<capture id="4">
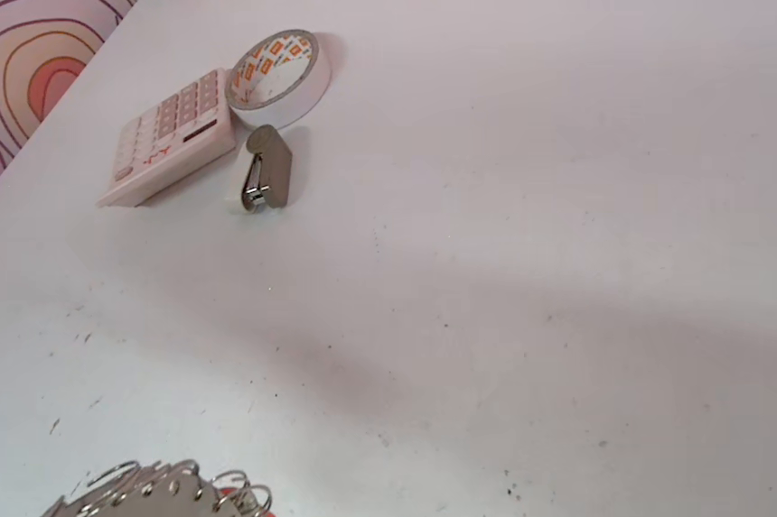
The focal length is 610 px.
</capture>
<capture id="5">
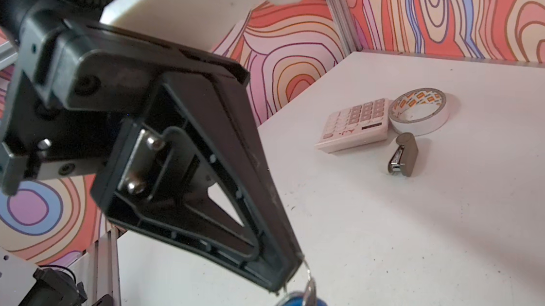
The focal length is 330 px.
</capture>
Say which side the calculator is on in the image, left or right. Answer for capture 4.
Left.
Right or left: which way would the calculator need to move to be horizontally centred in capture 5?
Left.
